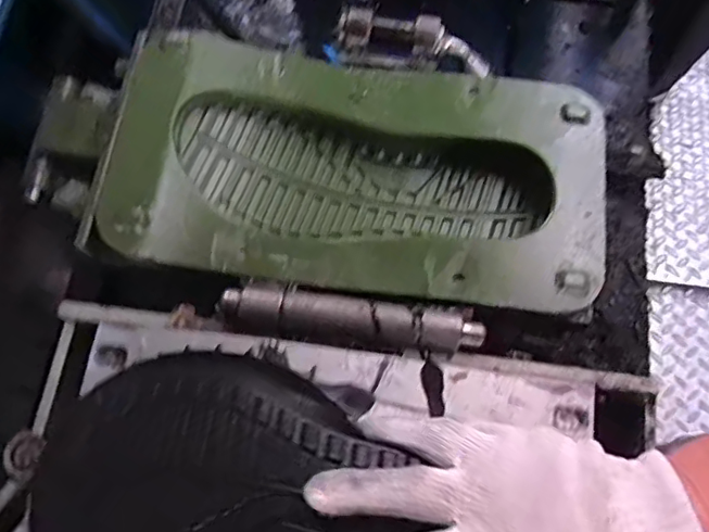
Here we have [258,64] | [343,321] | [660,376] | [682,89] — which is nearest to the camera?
[343,321]

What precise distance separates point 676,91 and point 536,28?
89.7 centimetres

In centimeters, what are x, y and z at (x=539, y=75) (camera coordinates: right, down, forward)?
(19.5, -20.1, 64.4)

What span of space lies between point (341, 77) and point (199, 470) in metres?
0.278

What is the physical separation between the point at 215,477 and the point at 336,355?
0.095 meters

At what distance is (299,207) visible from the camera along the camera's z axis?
43.3 cm

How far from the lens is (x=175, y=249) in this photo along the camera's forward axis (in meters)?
0.390

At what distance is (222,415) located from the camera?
331 millimetres

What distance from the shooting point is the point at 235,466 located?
1.038 ft

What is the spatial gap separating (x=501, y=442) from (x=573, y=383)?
0.331ft

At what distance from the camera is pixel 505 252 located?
0.401 meters

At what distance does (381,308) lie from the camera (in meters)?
0.375

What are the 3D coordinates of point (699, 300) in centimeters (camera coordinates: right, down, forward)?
(68.4, 6.7, 119.8)

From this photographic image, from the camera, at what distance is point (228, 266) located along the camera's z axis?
396 millimetres

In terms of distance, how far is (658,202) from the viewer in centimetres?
124.9

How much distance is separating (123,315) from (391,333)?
0.554 feet

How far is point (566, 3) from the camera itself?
25.60 inches

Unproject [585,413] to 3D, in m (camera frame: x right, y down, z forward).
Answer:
(0.139, 0.088, 0.366)

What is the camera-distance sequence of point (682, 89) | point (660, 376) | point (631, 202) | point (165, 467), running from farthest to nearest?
point (682, 89) → point (660, 376) → point (631, 202) → point (165, 467)

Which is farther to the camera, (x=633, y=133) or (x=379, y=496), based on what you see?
(x=633, y=133)

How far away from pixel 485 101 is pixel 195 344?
0.841 ft

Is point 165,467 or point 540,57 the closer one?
point 165,467
